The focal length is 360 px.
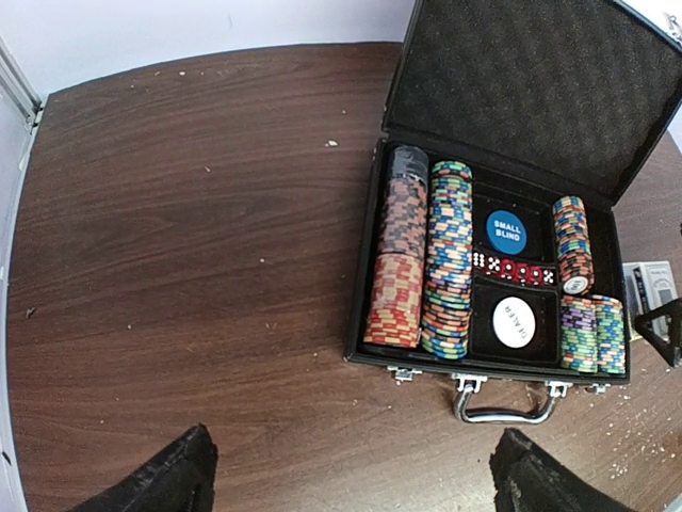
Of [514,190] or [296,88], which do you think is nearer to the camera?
[514,190]

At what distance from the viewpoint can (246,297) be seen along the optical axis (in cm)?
28.7

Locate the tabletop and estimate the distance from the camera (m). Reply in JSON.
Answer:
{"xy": [192, 213], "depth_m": 0.304}

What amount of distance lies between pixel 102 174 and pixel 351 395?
0.325 metres

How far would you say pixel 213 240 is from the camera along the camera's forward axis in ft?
0.980

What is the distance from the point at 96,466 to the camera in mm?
217

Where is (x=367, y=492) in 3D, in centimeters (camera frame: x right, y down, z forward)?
(1.4, 18.0, 24.8)

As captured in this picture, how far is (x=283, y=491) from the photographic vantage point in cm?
24.0

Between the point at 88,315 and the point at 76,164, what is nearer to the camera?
the point at 88,315

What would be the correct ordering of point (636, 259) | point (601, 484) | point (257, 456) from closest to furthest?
1. point (257, 456)
2. point (601, 484)
3. point (636, 259)

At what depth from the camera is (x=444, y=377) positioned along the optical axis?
289 millimetres

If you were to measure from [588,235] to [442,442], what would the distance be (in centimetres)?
26.9

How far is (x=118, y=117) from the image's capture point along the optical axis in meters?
0.328

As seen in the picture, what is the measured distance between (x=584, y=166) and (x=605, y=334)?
0.181 m

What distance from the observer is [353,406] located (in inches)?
10.67

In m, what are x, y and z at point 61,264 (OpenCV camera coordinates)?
(-0.276, -0.002, 0.267)

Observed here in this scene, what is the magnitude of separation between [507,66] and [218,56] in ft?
1.104

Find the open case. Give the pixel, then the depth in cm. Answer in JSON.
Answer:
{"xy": [512, 96], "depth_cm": 28.6}

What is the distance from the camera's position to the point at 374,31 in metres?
0.409
